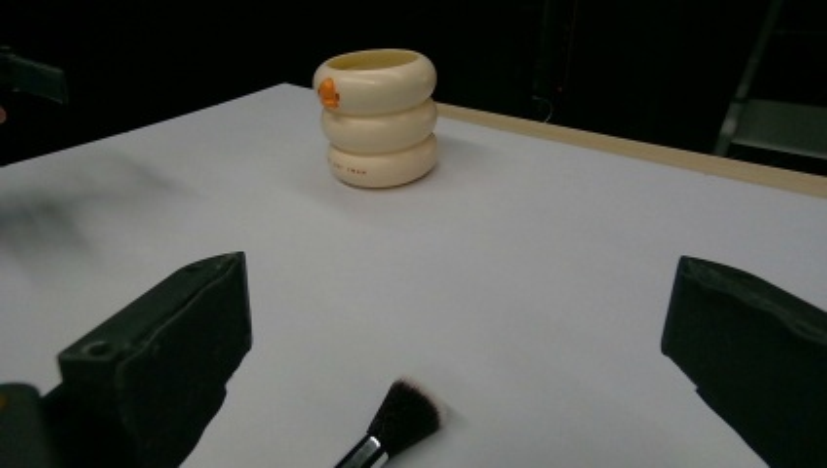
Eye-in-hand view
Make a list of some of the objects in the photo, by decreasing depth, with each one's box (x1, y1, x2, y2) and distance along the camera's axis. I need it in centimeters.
1. cream ceramic cup: [328, 135, 437, 187]; 35.8 cm
2. cream ceramic cup: [322, 98, 437, 154]; 34.1 cm
3. cream ceramic cup: [312, 49, 437, 115]; 31.8 cm
4. black makeup brush: [335, 378, 445, 468]; 17.9 cm

